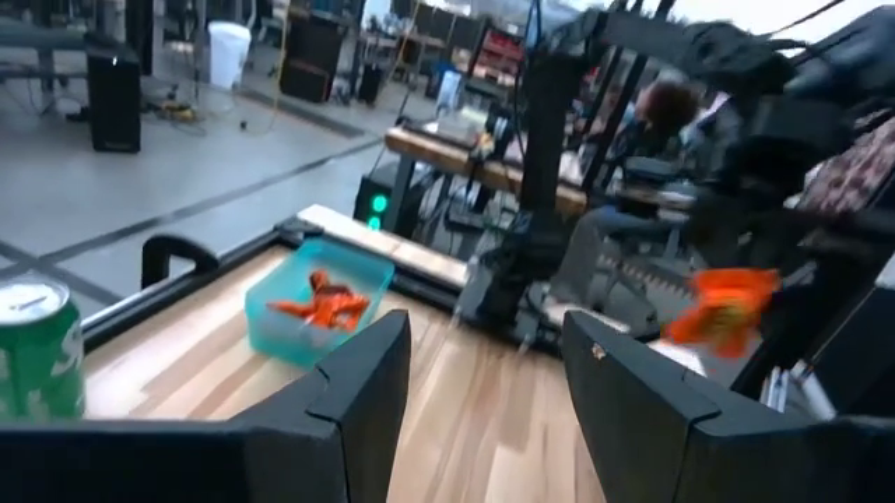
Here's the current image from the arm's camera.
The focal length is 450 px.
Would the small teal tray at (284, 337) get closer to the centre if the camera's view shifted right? no
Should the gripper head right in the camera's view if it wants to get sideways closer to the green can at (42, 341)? no
